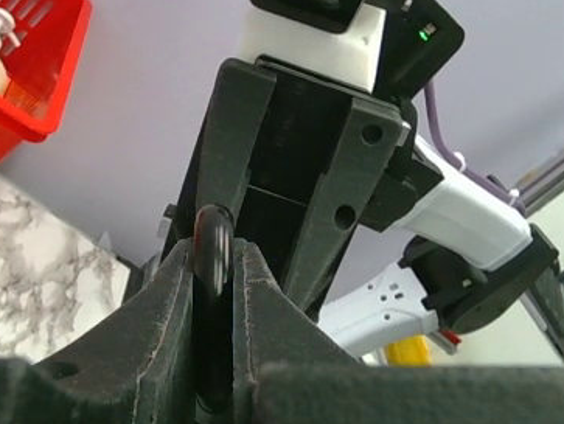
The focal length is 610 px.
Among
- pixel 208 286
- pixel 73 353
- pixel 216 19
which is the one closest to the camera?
pixel 73 353

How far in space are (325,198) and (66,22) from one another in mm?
567

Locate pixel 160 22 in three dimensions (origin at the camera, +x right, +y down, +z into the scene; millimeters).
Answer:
(-145, -227, 709)

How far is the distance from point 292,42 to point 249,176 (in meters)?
0.055

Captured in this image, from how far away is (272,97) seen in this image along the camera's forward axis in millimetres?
236

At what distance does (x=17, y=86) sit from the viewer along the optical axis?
0.675 metres

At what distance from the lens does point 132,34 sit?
716mm

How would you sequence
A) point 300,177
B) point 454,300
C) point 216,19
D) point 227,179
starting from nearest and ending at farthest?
point 227,179 → point 300,177 → point 454,300 → point 216,19

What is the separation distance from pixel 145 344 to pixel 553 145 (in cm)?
84.1

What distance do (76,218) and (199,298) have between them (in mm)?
764

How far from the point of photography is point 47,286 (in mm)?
690

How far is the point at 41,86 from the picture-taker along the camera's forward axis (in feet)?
1.873

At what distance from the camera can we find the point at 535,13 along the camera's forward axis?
721 mm

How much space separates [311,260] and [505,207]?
328 mm

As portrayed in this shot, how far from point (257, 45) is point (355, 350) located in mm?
411

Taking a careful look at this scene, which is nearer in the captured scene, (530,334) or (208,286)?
(208,286)

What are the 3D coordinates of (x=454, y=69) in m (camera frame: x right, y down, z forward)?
(0.212, -0.177, 0.757)

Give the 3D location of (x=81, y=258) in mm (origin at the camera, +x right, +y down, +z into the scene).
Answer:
(-256, 59, 766)

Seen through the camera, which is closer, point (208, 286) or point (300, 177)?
point (208, 286)

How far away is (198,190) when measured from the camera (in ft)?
0.738

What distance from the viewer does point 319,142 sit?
24.3 cm

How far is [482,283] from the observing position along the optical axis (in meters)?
0.554

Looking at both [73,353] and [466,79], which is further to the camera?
[466,79]
